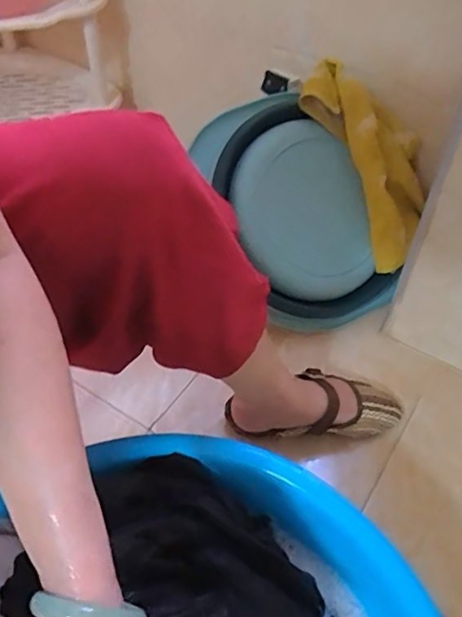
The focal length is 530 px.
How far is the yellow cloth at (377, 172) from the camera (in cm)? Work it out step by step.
Edge pixels: (317, 65), (405, 259)
Real size ≈ 34.2 cm
Size in pixels = √((405 − 317)² + (259 − 65)²) = 213 px
Depth = focal length × real size / size in pixels = 530 × 34.2 / 213 = 85.1 cm
